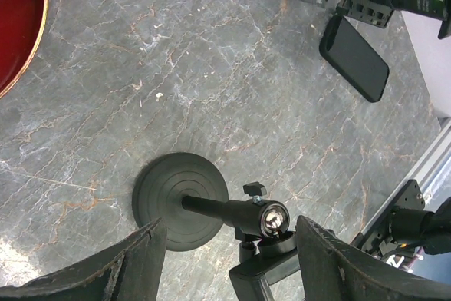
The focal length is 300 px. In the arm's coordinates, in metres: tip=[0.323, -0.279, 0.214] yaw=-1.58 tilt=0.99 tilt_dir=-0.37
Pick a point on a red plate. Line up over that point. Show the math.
Red plate: at (14, 22)
Where the gripper would land: (147, 206)
Gap right in the image: about -0.115 m
Gap up in the image: about 0.162 m
Image right, in the arm's axes = (cos(yaw), sin(yaw)) = (cos(-1.58), sin(-1.58)) = (-0.009, -1.000)
Image up, in the arm's axes = (-sin(yaw), cos(yaw)) = (1.000, -0.009)
Move = gap right * image right + gap up * image up = -0.115 * (-0.009, -1.000) + 0.162 * (1.000, -0.009) = (0.163, 0.114) m
New position = tip + move = (0.323, -0.279) + (0.163, 0.114) = (0.486, -0.165) m
Distance to move = sqrt(0.163^2 + 0.114^2) = 0.199 m
Already lined up (within 0.02 m)? 0.199 >= 0.02, so no
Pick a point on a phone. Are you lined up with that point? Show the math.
Phone: at (343, 46)
Where the gripper would land: (147, 206)
Gap right in the image: about 0.299 m
Gap up in the image: about 0.239 m
Image right, in the arm's axes = (cos(yaw), sin(yaw)) = (cos(-1.58), sin(-1.58)) = (-0.009, -1.000)
Image up, in the arm's axes = (-sin(yaw), cos(yaw)) = (1.000, -0.009)
Move = gap right * image right + gap up * image up = 0.299 * (-0.009, -1.000) + 0.239 * (1.000, -0.009) = (0.236, -0.301) m
New position = tip + move = (0.323, -0.279) + (0.236, -0.301) = (0.559, -0.580) m
Distance to move = sqrt(0.236^2 + (-0.301)^2) = 0.382 m
Lined up (within 0.02 m)? 0.382 >= 0.02, so no
